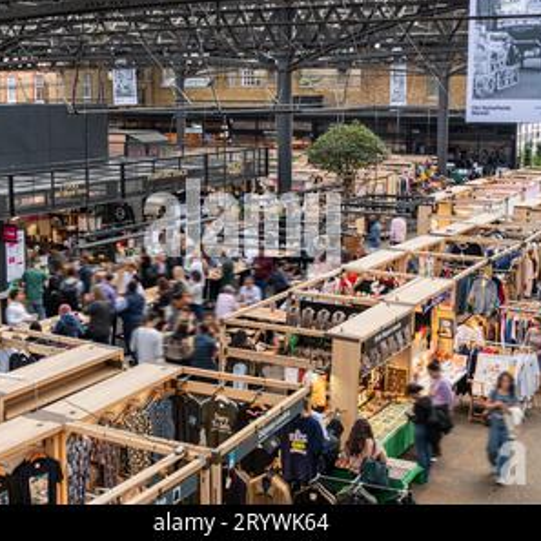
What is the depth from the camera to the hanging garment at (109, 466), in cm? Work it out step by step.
Edge pixels: (106, 441), (106, 488)
True span parallel to the image plane ≈ 35.1 cm
Apparent span = 488 - 441 = 47 px
Focal length ≈ 890 px
Depth = focal length × true span / apparent span = 890 × 35.1 / 47 = 664.7 cm
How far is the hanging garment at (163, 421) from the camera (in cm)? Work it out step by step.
Edge pixels: (163, 397), (167, 439)
True span parallel to the image plane ≈ 34.6 cm
Apparent span = √((167 - 163)² + (439 - 397)²) = 42 px
Depth = focal length × true span / apparent span = 890 × 34.6 / 42 = 733.2 cm
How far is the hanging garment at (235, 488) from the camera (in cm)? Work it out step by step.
Edge pixels: (235, 468), (235, 504)
True span parallel to the image plane ≈ 25.6 cm
Apparent span = 504 - 468 = 36 px
Depth = focal length × true span / apparent span = 890 × 25.6 / 36 = 632.9 cm
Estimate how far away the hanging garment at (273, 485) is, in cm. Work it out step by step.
Edge pixels: (246, 488), (289, 489)
True span parallel to the image plane ≈ 32.8 cm
Apparent span = √((289 - 246)² + (489 - 488)²) = 43 px
Depth = focal length × true span / apparent span = 890 × 32.8 / 43 = 678.9 cm
